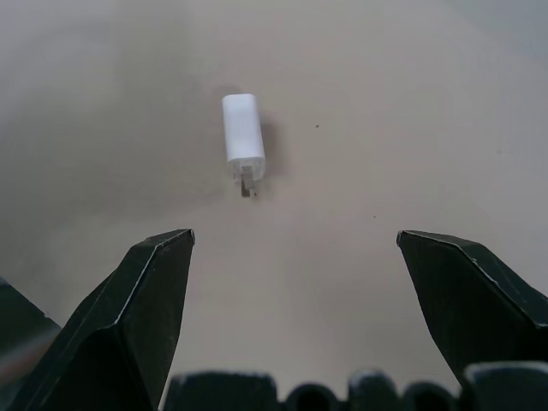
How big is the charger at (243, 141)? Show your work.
Actual size ~ 6.8 cm
Endpoints: (237, 94), (250, 196)
Size in the image = sqrt((250 - 237)**2 + (196 - 94)**2) = 103 px
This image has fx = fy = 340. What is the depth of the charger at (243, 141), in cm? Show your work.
Distance from the camera = focal length * actual size / size in the image = 340 * 6.8 / 103 = 22.4 cm
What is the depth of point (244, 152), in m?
0.211
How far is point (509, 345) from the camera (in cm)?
6.1
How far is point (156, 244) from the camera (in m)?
0.078
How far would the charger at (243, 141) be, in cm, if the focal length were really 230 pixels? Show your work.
Distance from the camera = focal length * actual size / size in the image = 230 * 6.8 / 103 = 15.2 cm
